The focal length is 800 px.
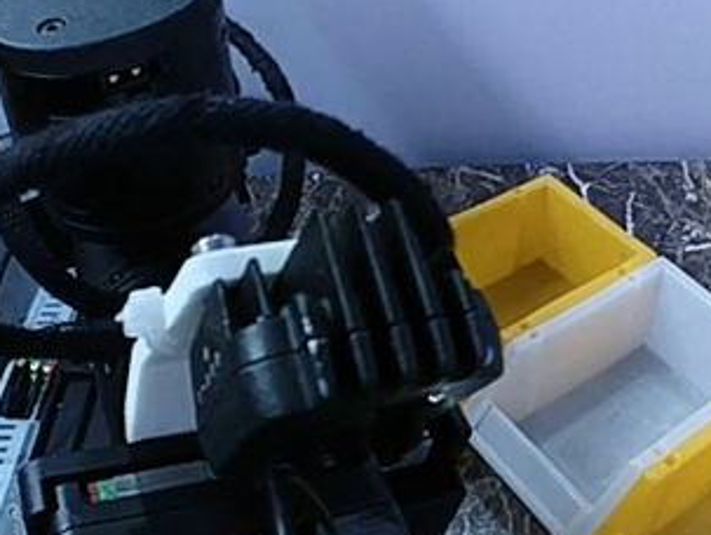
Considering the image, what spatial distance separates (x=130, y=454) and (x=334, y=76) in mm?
644

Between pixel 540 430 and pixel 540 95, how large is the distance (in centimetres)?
37.7

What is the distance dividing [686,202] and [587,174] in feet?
0.325

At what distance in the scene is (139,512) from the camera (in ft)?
0.490

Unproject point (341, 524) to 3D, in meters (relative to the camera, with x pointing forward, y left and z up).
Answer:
(0.154, 0.003, -0.051)

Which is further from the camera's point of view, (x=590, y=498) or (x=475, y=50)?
(x=475, y=50)

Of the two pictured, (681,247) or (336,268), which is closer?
(336,268)

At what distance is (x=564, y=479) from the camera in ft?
1.466

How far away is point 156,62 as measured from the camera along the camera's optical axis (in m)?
0.172

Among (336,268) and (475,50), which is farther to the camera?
(475,50)

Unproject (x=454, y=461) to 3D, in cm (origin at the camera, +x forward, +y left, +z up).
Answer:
(18.7, -2.4, -4.6)

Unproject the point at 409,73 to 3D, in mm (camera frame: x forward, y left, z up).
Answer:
(760, -52, 186)

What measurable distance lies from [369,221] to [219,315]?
22 mm

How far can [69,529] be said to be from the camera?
14.4 centimetres

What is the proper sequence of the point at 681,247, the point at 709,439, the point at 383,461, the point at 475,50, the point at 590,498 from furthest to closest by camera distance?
the point at 475,50
the point at 681,247
the point at 590,498
the point at 709,439
the point at 383,461

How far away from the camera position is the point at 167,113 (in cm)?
9.5

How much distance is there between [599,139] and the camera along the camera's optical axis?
0.801m

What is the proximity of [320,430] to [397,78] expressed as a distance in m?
0.693

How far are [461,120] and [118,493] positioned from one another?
68.7cm

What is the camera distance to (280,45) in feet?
2.437

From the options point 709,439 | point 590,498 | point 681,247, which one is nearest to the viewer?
point 709,439

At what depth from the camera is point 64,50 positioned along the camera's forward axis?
161 mm

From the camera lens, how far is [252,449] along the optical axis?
0.348ft
